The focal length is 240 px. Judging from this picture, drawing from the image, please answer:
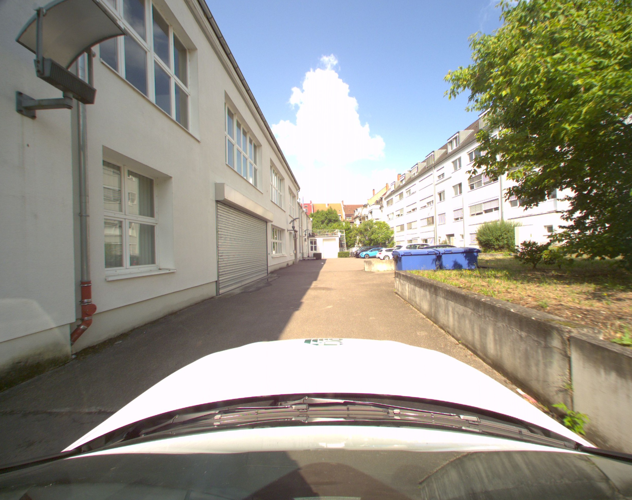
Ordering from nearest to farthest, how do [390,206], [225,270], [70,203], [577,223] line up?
[70,203] < [577,223] < [225,270] < [390,206]

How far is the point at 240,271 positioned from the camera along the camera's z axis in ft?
33.4

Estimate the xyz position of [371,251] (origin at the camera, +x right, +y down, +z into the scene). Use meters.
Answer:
(7.65, 0.46, 35.11)

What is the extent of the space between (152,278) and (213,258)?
272cm

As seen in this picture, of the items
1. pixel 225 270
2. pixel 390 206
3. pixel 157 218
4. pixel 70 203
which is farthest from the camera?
pixel 390 206

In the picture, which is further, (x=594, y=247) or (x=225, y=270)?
(x=225, y=270)

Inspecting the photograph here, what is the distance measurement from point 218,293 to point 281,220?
36.1 feet

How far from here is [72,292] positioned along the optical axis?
11.3 ft

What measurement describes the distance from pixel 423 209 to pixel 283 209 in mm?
25705

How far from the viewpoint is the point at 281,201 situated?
20744 millimetres

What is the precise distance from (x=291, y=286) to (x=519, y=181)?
7856 millimetres

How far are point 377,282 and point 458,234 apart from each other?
24.1 m

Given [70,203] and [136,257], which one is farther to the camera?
[136,257]

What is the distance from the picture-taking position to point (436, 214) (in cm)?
3369

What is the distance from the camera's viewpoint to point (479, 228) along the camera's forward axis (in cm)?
1912

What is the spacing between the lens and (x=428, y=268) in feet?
25.0

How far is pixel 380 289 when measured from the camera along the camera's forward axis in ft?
26.5

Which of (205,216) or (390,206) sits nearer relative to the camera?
(205,216)

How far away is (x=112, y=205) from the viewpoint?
4.12 meters

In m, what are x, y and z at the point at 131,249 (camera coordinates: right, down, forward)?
(-3.73, 0.02, 4.67)

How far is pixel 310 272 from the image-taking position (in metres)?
14.8

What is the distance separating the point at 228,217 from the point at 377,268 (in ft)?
31.6

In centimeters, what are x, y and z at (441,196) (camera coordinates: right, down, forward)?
(1763, -743, 3440)
